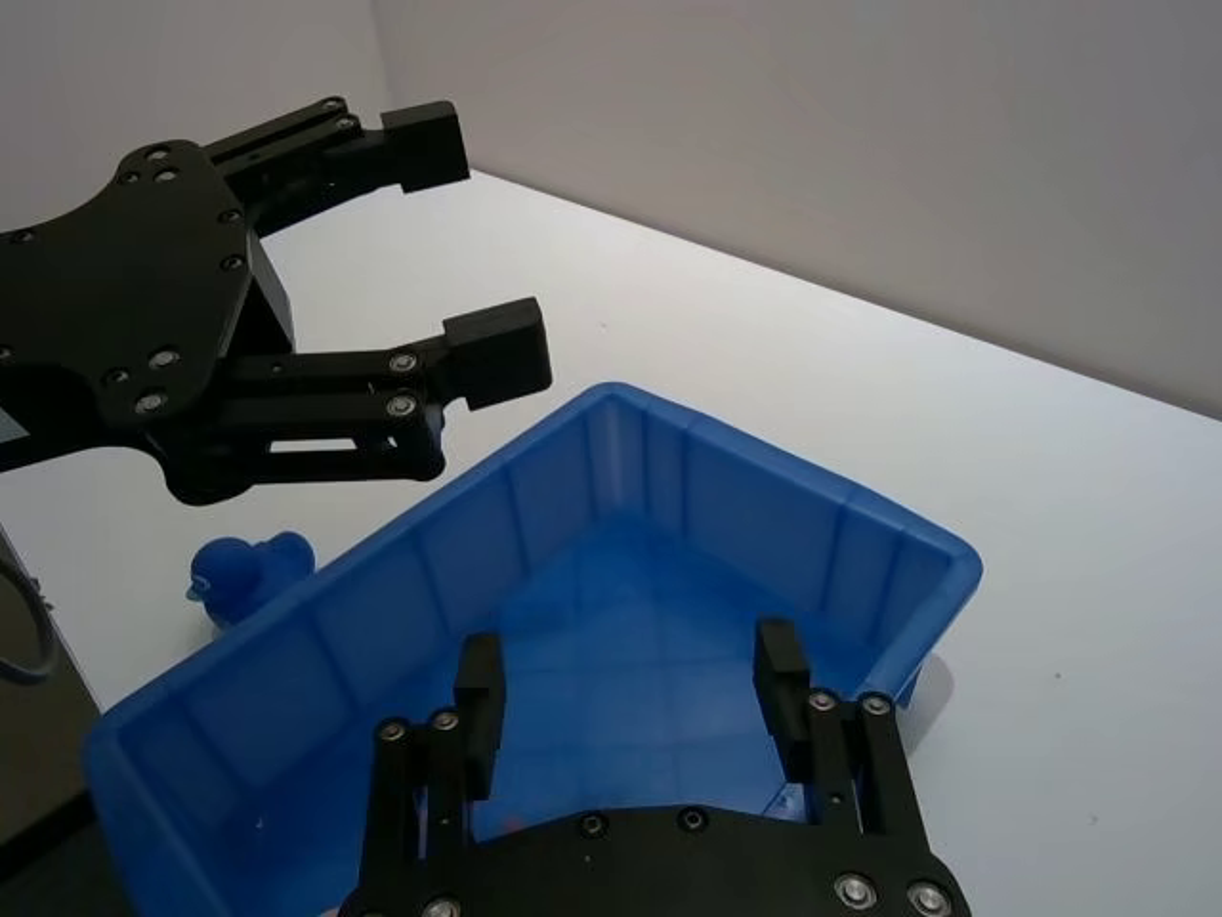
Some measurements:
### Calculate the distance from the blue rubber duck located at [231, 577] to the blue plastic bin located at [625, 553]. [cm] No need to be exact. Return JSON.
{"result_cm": 17}

